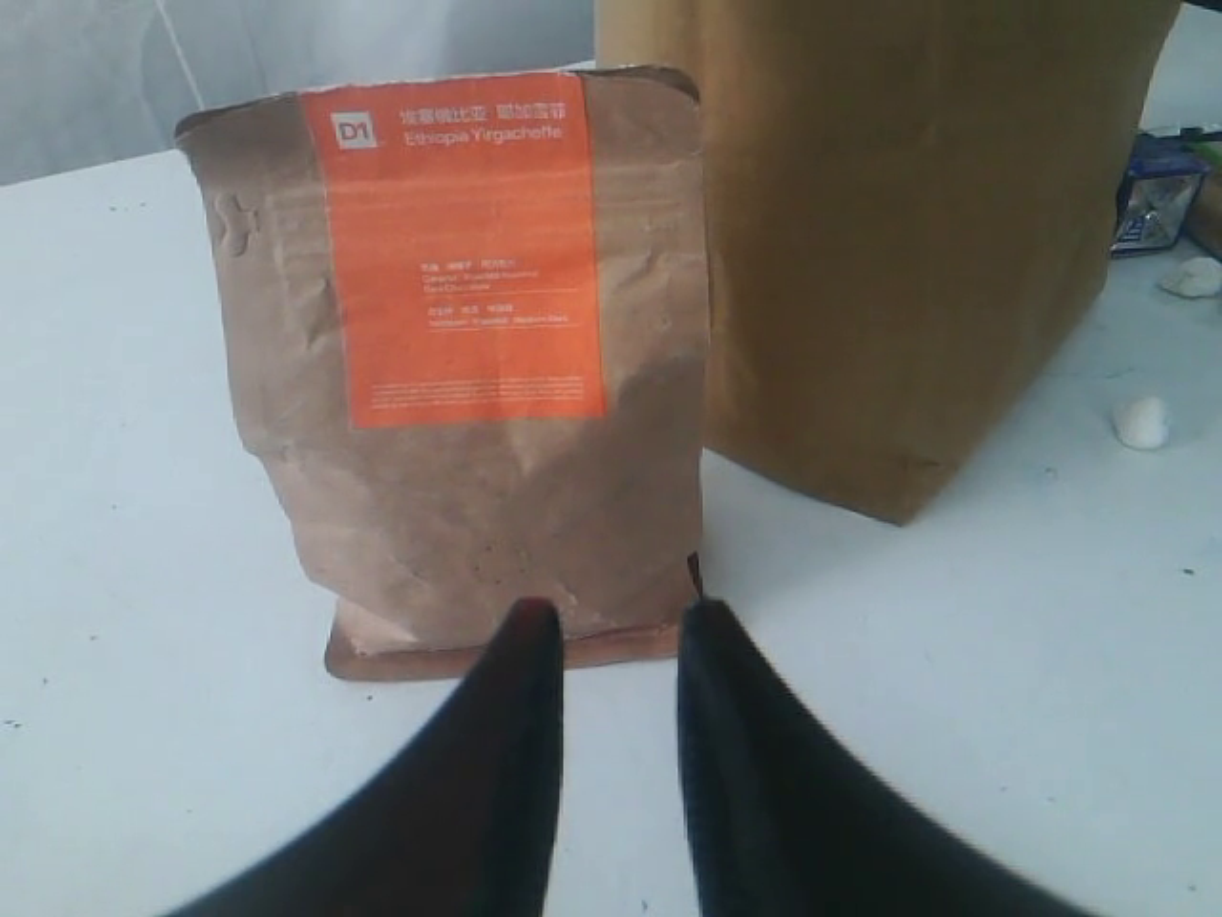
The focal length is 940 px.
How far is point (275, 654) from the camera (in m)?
0.308
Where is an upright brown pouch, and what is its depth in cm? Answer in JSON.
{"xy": [468, 365], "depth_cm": 24.0}
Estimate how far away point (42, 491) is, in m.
0.377
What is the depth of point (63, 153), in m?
0.704
